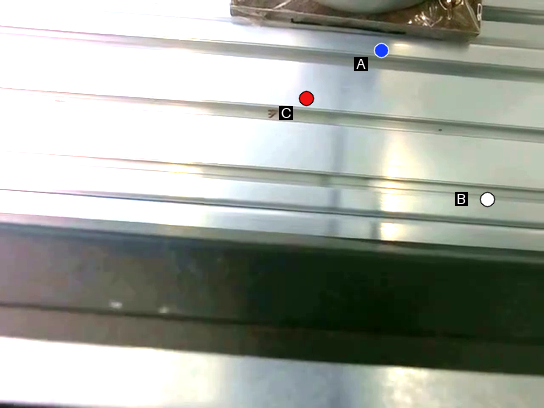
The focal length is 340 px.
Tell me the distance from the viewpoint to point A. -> Point A sits about 22.2 cm away.
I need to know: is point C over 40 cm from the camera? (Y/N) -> N
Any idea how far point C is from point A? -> It comes to 6.0 cm.
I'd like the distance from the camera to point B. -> Its depth is about 22.3 cm.
